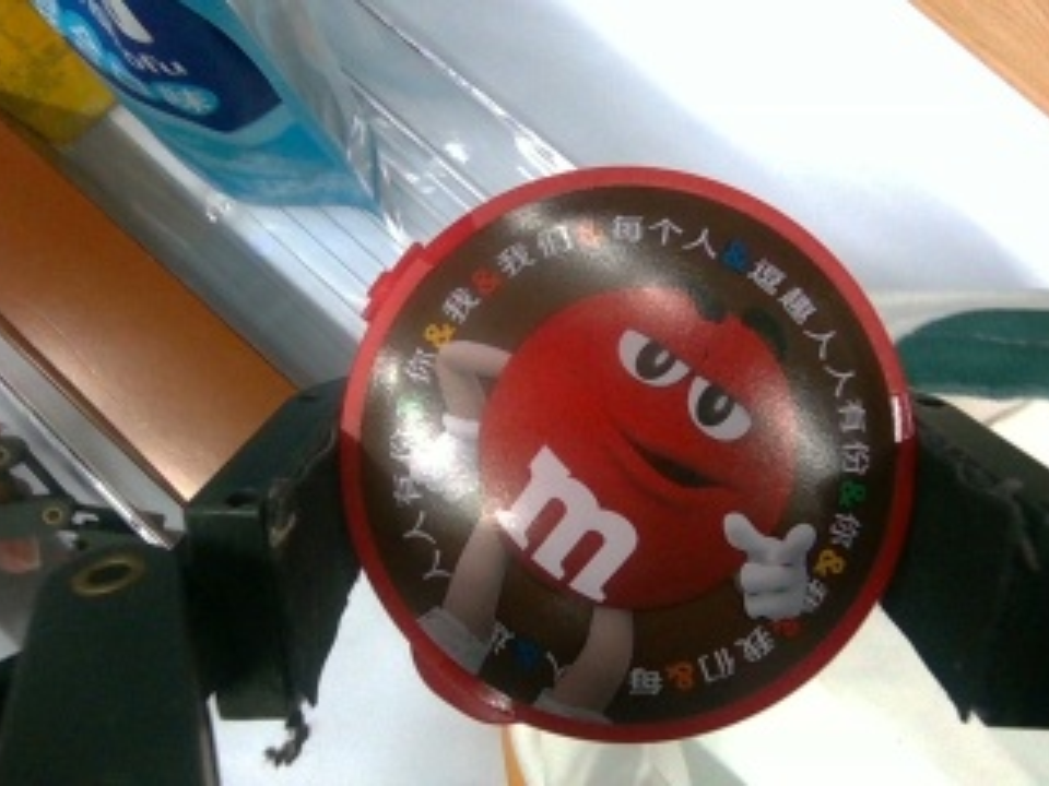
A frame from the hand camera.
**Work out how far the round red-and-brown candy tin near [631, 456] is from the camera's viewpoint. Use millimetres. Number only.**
84

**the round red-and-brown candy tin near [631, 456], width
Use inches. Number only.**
2.6

